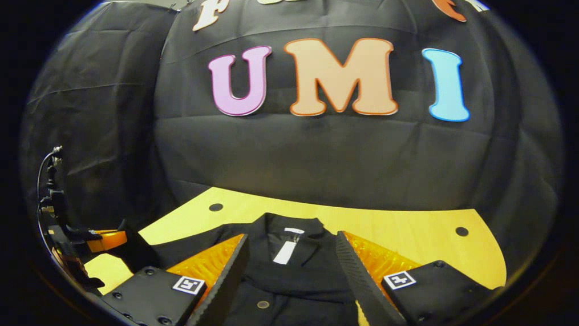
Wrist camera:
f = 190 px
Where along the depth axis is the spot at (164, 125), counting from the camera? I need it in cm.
80.9
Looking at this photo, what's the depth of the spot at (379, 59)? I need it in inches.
17.9
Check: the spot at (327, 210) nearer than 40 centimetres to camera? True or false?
false
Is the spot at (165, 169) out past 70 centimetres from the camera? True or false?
true
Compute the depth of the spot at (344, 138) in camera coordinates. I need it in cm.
57.7
